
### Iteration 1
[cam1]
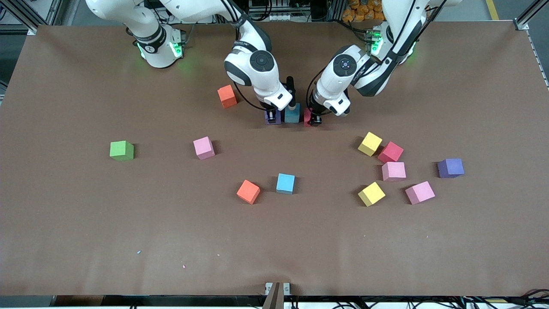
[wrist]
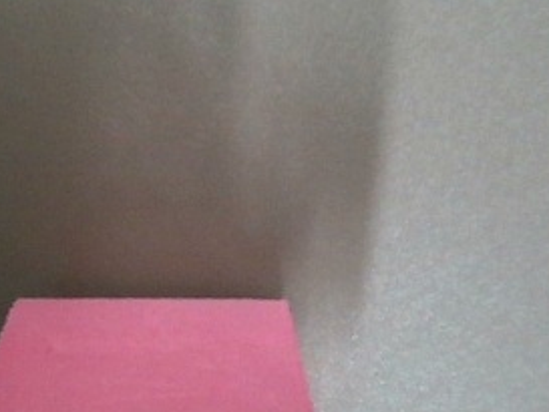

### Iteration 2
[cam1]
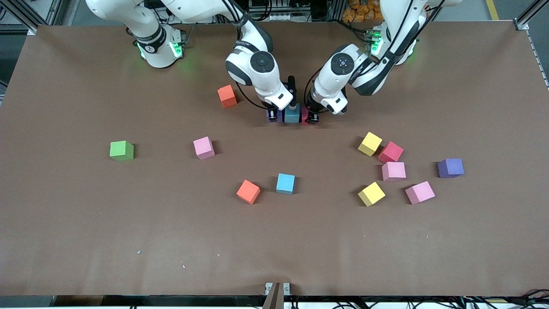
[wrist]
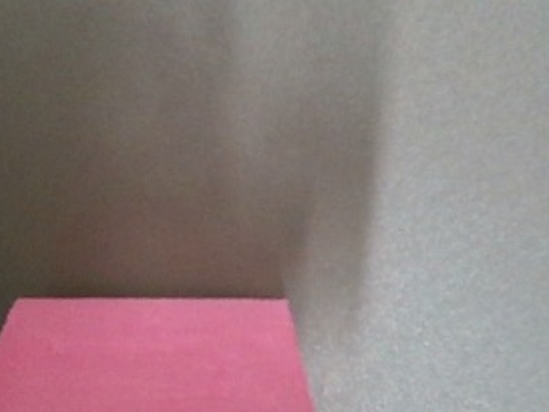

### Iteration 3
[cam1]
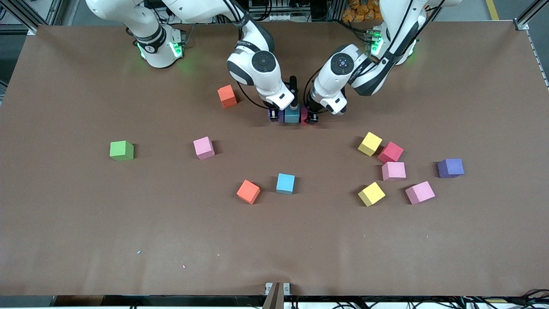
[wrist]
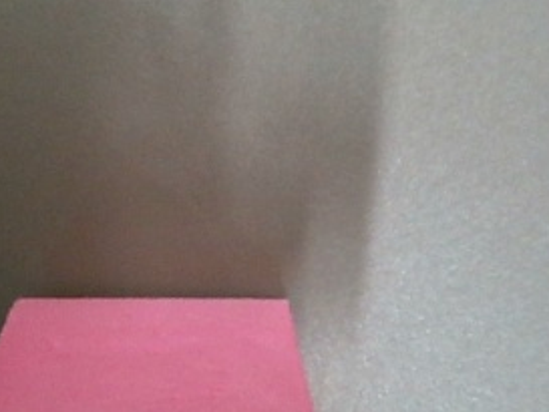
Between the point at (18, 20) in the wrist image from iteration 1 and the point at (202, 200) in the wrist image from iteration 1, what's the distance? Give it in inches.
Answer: Roughly 2.0 inches in a straight line.
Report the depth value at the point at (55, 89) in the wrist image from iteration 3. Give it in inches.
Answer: Depth: 6.1 inches.
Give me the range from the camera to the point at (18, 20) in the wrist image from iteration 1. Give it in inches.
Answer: About 6.1 inches from the camera.
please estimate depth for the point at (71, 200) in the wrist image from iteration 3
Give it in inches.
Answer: 6.3 inches from the camera.
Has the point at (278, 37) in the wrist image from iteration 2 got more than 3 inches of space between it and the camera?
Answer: Yes
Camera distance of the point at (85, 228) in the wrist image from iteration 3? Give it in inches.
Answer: Depth: 6.4 inches.
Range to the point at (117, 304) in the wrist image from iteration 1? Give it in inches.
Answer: About 6.3 inches from the camera.
